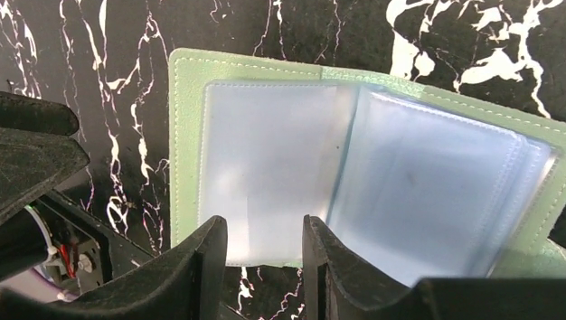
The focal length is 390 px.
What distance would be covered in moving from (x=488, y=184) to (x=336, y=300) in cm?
9.9

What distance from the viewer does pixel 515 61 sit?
0.133 m

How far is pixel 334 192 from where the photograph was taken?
7.21 inches

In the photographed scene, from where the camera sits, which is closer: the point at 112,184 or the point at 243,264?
the point at 243,264

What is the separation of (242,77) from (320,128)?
0.129 feet

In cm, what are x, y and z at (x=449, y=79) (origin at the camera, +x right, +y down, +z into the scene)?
(6.2, -3.0, 14.6)

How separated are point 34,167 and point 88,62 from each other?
0.534ft

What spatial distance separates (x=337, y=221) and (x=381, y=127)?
0.166 feet

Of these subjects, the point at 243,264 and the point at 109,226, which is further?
the point at 109,226

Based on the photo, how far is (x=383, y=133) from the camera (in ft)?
0.523

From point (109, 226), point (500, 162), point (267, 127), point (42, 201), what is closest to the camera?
point (500, 162)

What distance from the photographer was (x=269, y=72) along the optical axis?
0.166 meters

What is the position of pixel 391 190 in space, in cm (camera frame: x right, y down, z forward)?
(4.5, 1.3, 16.4)

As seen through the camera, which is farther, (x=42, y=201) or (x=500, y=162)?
(x=42, y=201)

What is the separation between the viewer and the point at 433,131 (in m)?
0.148

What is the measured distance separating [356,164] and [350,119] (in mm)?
20

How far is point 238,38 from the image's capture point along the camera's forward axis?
196 mm

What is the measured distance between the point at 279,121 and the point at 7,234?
1.043ft

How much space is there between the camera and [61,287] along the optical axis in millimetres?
440

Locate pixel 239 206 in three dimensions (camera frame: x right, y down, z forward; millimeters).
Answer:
(-20, 21, 180)

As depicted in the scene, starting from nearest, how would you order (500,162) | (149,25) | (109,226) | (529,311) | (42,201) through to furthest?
(529,311) < (500,162) < (149,25) < (109,226) < (42,201)

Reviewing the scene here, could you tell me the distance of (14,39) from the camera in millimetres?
325

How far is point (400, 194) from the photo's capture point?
0.531ft
